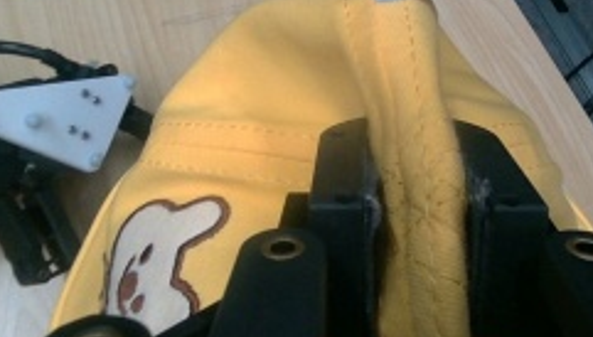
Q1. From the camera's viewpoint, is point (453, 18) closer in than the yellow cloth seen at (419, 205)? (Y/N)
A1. N

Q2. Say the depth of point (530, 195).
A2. 0.076 metres

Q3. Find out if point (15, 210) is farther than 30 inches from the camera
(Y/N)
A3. N

